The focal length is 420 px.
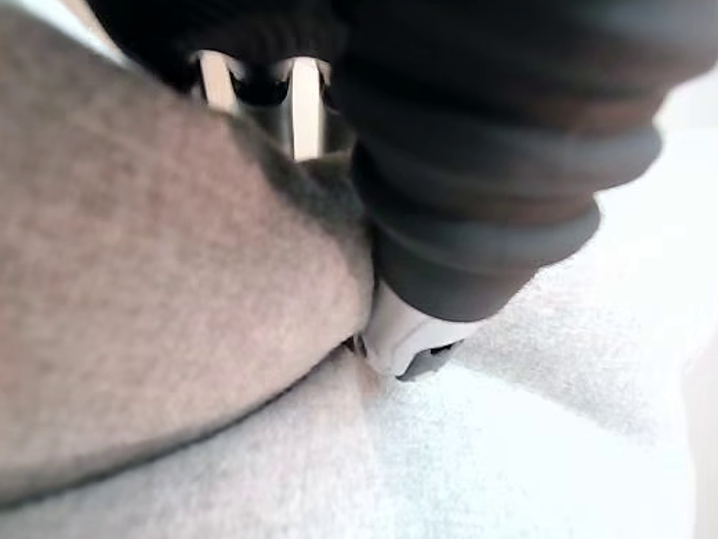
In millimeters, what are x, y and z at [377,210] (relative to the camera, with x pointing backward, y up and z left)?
(-70, 10, -3)

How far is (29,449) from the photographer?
59mm

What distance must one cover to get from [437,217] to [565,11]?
29 millimetres

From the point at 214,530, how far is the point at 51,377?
38 millimetres

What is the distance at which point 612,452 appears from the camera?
0.12 meters

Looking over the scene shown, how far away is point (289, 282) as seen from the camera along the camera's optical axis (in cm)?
7.6

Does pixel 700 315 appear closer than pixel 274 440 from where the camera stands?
No

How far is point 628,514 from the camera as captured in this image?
105 mm

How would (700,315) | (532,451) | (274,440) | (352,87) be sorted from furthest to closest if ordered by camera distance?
1. (700,315)
2. (532,451)
3. (274,440)
4. (352,87)

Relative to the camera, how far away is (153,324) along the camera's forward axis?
6.5cm

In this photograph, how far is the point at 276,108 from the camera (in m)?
0.12

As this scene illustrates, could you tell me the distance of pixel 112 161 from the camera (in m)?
0.06

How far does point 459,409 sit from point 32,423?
3.49 inches

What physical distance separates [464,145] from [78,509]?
3.22 inches

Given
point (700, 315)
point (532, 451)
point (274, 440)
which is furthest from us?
point (700, 315)

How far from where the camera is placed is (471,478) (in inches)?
3.88

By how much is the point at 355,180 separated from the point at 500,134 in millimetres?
26

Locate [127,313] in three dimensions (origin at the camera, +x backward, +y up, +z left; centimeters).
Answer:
(-6.2, -0.7, 3.5)

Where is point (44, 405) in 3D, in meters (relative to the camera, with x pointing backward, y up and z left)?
(-0.058, -0.020, 0.045)

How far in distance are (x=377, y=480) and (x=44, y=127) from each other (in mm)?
87

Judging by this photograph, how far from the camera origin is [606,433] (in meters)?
0.12

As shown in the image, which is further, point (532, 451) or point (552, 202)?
point (532, 451)
